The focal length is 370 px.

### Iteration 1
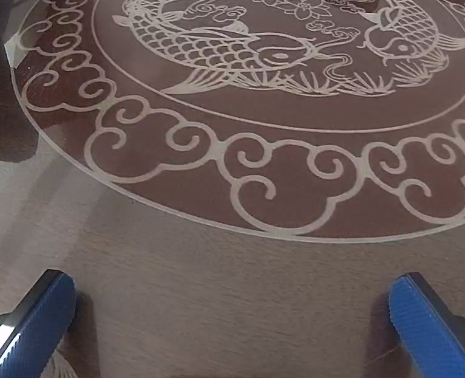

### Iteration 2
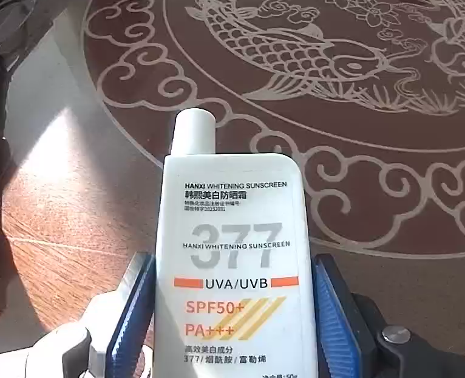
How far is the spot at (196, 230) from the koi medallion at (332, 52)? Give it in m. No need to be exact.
0.13 meters
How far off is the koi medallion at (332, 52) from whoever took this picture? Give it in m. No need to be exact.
0.19 meters
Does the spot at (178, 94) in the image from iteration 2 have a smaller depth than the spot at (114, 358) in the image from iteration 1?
No
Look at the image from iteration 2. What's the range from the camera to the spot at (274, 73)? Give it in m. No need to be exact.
0.18 meters
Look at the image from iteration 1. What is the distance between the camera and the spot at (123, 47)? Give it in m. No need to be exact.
0.18 meters
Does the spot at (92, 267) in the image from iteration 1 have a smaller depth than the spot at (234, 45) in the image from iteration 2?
Yes
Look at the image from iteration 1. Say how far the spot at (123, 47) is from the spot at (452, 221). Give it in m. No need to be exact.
0.18 meters
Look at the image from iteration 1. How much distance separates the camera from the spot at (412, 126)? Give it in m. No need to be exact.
0.16 meters
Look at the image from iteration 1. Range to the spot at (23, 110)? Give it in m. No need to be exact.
0.16 meters
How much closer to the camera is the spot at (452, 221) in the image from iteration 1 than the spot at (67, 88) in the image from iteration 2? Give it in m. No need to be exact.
0.05 meters
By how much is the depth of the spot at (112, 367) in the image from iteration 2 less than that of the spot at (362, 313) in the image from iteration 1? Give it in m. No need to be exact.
0.04 meters
